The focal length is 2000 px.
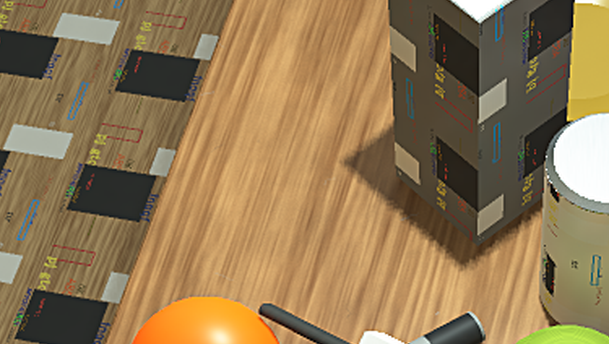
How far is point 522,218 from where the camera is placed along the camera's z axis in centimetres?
116.1

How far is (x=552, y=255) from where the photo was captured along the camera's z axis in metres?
1.069

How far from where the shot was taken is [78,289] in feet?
7.092

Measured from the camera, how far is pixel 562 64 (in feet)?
3.559

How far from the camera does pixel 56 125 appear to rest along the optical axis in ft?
7.569

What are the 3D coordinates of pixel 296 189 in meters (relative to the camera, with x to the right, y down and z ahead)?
(-0.005, 0.010, 1.185)

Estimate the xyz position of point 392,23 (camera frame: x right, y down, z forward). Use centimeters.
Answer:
(4.7, -8.0, 107.8)

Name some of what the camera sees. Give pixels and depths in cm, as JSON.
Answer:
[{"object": "can", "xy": [604, 221], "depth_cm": 101.8}, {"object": "box", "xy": [479, 59], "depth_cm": 102.2}]

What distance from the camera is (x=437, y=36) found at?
104.4 cm

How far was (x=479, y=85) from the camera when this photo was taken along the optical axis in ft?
3.407

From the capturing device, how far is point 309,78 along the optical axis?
1.237m
